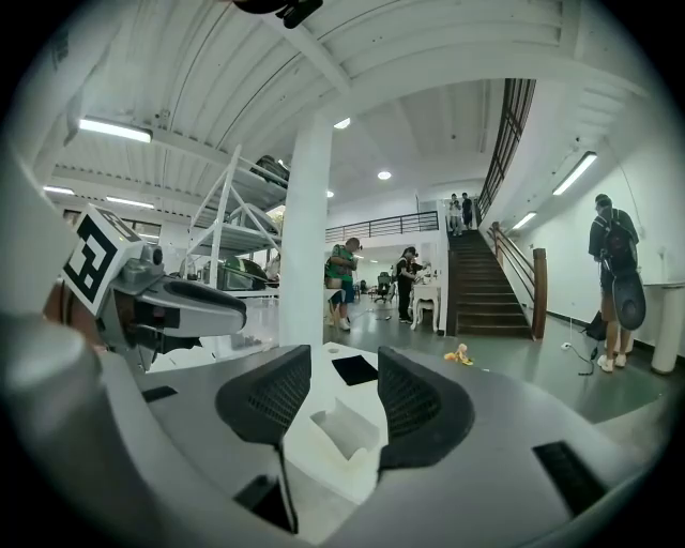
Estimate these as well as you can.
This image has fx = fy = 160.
Query: Give me the depth of pixel (x=406, y=188).
Result: 6.25 metres
Query: i need the depth for pixel (x=343, y=124)
Result: 3.67 metres
Query: What's the as-the-crow-flies distance from pixel (x=409, y=233) to pixel (x=389, y=250)?
Result: 1.06 metres
Query: How far does pixel (x=425, y=210) sit from pixel (x=406, y=188)?
Result: 1.29 metres
Query: Determine whether pixel (x=341, y=130) or pixel (x=409, y=233) is closer to the camera.
Result: pixel (x=341, y=130)
